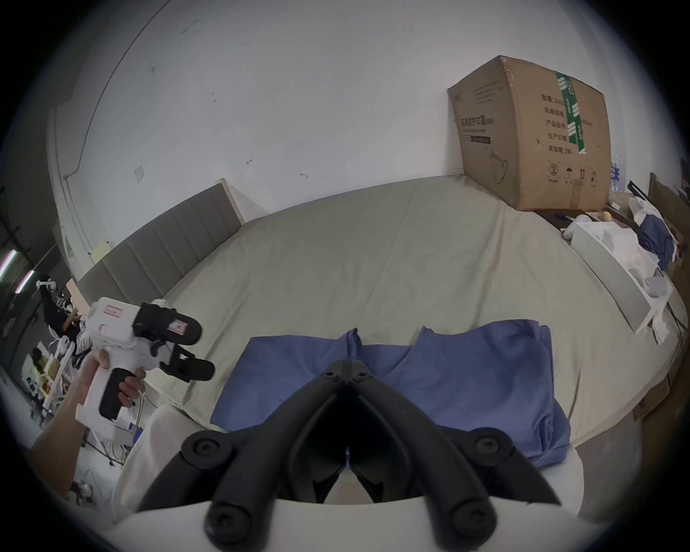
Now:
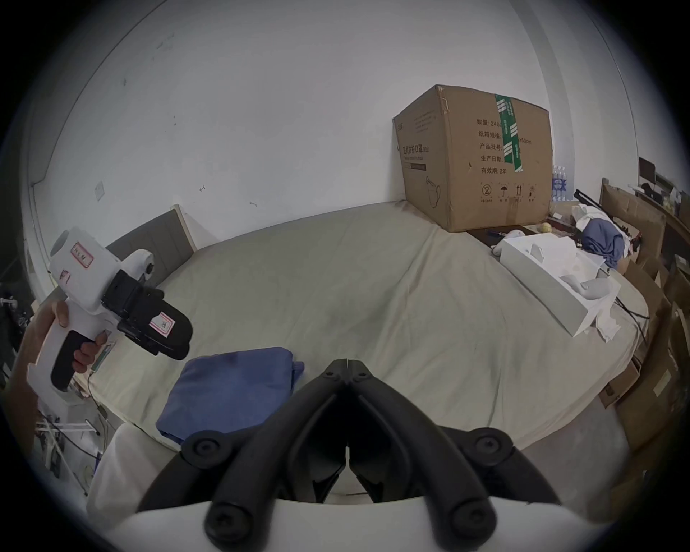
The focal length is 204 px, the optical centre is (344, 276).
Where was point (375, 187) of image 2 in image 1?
[432, 160]
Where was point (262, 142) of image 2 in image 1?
[311, 112]
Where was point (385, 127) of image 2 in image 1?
[439, 98]
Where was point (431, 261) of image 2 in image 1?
[506, 238]
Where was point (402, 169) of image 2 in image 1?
[460, 142]
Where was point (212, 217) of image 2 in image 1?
[261, 190]
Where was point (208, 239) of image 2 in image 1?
[257, 212]
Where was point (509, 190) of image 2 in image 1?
[573, 172]
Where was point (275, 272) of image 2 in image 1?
[337, 242]
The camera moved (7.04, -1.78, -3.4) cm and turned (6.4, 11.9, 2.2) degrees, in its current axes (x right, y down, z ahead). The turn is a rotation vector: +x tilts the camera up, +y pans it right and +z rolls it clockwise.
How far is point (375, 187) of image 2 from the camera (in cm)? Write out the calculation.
Match in image 1: (432, 160)
Lens distortion: too large to triangulate
Depth by eye ≈ 112.6 cm
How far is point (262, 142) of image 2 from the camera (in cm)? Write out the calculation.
Match in image 1: (311, 112)
Lens distortion: too large to triangulate
Depth by eye ≈ 96.0 cm
